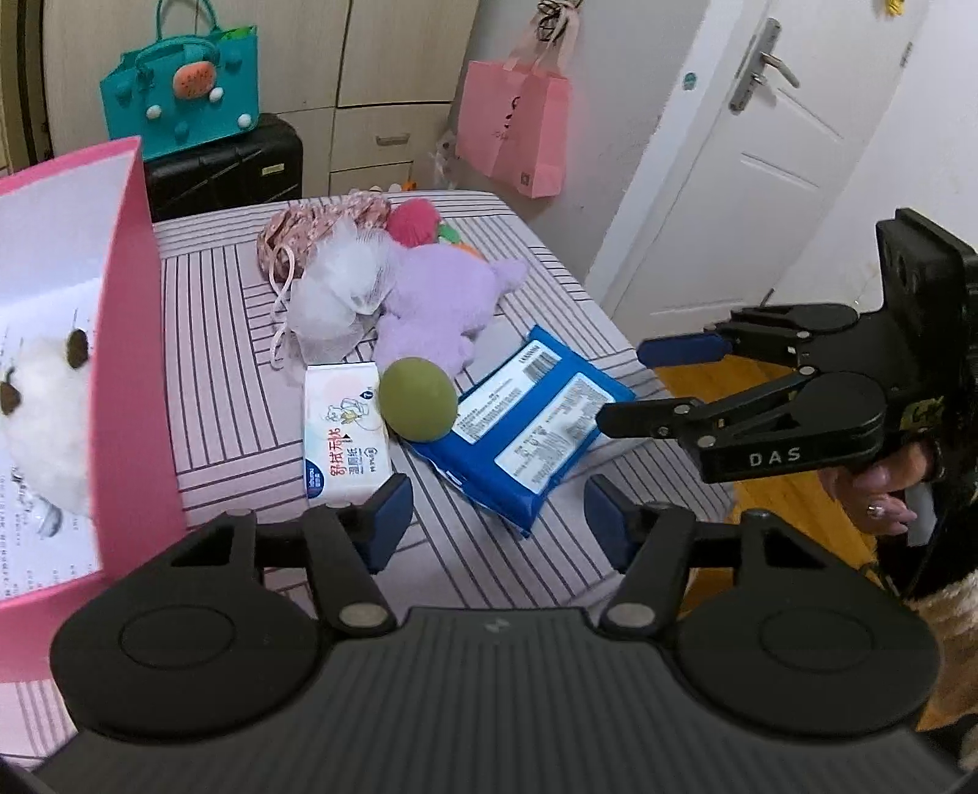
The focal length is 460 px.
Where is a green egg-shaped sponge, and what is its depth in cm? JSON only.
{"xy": [415, 395], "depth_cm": 22.7}
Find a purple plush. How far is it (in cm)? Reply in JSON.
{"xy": [446, 293], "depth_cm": 27.7}
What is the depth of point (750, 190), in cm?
91.9
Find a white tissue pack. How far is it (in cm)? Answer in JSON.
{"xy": [344, 433], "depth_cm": 21.8}
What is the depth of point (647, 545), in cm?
8.2
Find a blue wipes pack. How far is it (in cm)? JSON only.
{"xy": [524, 426], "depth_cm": 25.9}
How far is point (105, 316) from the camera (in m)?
0.120
